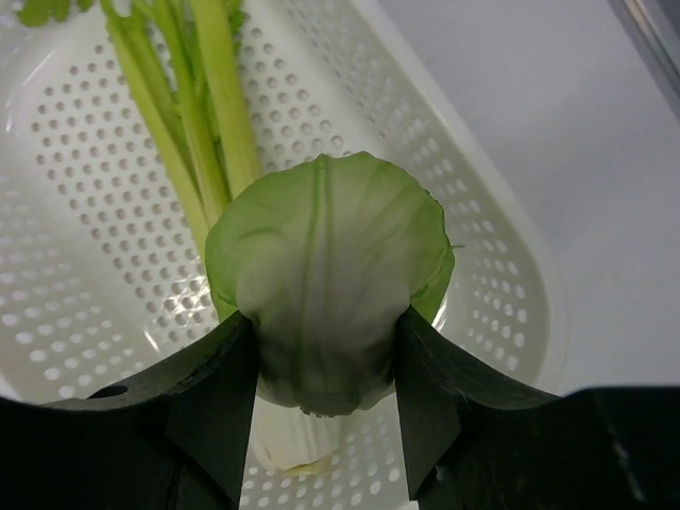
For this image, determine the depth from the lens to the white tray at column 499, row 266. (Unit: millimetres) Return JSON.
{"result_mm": 211}

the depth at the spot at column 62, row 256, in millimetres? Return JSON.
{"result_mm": 260}

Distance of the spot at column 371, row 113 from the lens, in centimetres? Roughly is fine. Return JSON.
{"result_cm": 24}

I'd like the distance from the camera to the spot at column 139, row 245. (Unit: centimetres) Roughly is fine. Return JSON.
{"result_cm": 27}

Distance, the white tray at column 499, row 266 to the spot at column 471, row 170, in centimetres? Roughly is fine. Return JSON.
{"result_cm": 6}

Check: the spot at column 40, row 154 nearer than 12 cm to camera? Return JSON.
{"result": false}

